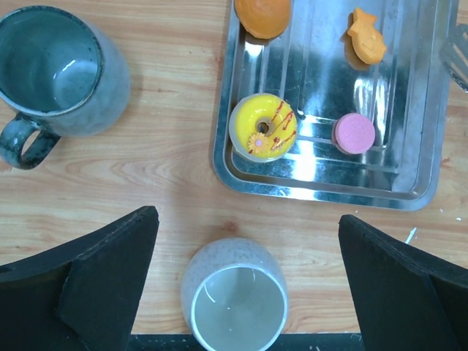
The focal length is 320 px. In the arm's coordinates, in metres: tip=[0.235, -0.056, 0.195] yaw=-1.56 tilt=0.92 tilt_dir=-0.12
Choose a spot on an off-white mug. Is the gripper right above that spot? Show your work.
Off-white mug: pixel (233, 285)
Going straight down, the gripper lands at: (221, 202)
Error right in the picture ≈ 0.014 m
Error up in the picture ≈ -0.086 m
Picture right, in the arm's axes = (cos(yaw), sin(yaw)) = (cos(-1.56), sin(-1.56)) = (0.011, -1.000)
Picture up, in the arm's axes = (-sin(yaw), cos(yaw)) = (1.000, 0.011)
Move = error right × picture right + error up × picture up = 0.014 × (0.011, -1.000) + (-0.086) × (1.000, 0.011) = (-0.086, -0.015) m
Target = tip + move = (0.235, -0.056) + (-0.086, -0.015) = (0.149, -0.071) m
Distance to move = √((-0.086)² + (-0.015)²) = 0.087 m
Lined up (within 0.02 m)? 0.087 ≥ 0.02, so no
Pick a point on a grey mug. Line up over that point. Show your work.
Grey mug: pixel (55, 65)
Going straight down, the gripper lands at: (221, 202)
Error right in the picture ≈ -0.160 m
Error up in the picture ≈ 0.128 m
Picture right, in the arm's axes = (cos(yaw), sin(yaw)) = (cos(-1.56), sin(-1.56)) = (0.011, -1.000)
Picture up, in the arm's axes = (-sin(yaw), cos(yaw)) = (1.000, 0.011)
Move = error right × picture right + error up × picture up = -0.160 × (0.011, -1.000) + 0.128 × (1.000, 0.011) = (0.126, 0.161) m
Target = tip + move = (0.235, -0.056) + (0.126, 0.161) = (0.361, 0.105) m
Distance to move = √(0.126² + 0.161²) = 0.204 m
Lined up before the move (within 0.02 m)? 0.204 ≥ 0.02, so no
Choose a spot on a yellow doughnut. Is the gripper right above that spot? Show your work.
Yellow doughnut: pixel (263, 121)
Going straight down, the gripper lands at: (221, 202)
Error right in the picture ≈ 0.038 m
Error up in the picture ≈ 0.083 m
Picture right, in the arm's axes = (cos(yaw), sin(yaw)) = (cos(-1.56), sin(-1.56)) = (0.011, -1.000)
Picture up, in the arm's axes = (-sin(yaw), cos(yaw)) = (1.000, 0.011)
Move = error right × picture right + error up × picture up = 0.038 × (0.011, -1.000) + 0.083 × (1.000, 0.011) = (0.083, -0.037) m
Target = tip + move = (0.235, -0.056) + (0.083, -0.037) = (0.318, -0.093) m
Distance to move = √(0.083² + (-0.037)²) = 0.091 m
Lined up (within 0.02 m)? 0.091 ≥ 0.02, so no
